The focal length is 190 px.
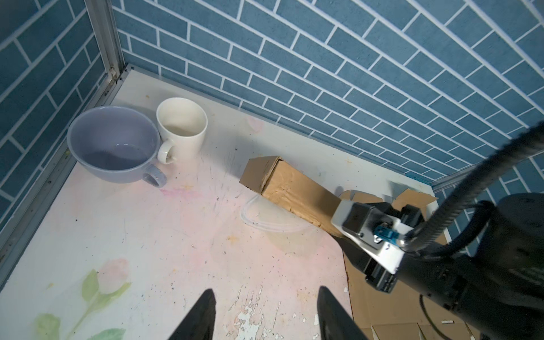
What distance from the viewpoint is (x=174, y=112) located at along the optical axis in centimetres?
35.8

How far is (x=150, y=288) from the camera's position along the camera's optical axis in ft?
1.001

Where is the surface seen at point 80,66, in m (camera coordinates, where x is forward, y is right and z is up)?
(0.384, -0.370, 0.225)

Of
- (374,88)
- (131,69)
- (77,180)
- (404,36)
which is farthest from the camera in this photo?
(374,88)

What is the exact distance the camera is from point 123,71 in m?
0.464

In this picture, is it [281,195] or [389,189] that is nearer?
[281,195]

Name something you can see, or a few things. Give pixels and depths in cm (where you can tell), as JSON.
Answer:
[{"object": "white mug", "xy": [180, 129]}, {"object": "lilac cup", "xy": [112, 143], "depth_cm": 34.8}]

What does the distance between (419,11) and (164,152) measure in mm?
528

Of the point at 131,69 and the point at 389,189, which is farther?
the point at 389,189

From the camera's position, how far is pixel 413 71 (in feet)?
1.492

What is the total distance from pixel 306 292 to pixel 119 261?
1.146 feet

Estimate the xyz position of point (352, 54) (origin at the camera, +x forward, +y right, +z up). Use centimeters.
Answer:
(43.3, 20.1, 27.8)

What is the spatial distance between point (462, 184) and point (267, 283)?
0.346 meters

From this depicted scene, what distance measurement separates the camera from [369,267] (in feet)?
0.779

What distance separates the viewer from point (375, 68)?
455 mm

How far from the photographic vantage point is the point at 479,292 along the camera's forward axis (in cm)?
16.9

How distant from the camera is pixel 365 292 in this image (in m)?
0.459

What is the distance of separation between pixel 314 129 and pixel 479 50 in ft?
1.246
